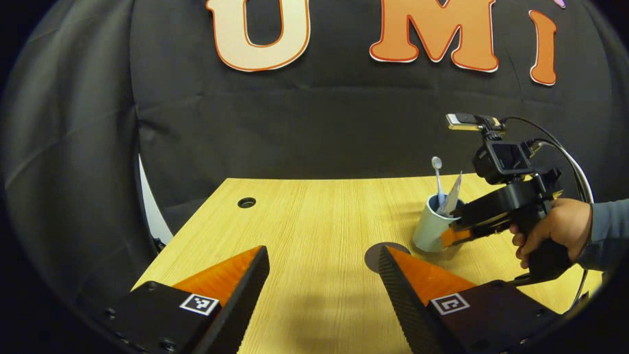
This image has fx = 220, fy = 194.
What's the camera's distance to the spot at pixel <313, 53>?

18.9 inches

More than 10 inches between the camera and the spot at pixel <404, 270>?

Nope

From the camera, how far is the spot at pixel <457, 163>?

25.0 inches

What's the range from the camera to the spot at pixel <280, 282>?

15.3 inches

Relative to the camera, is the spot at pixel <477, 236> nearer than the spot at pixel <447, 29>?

Yep

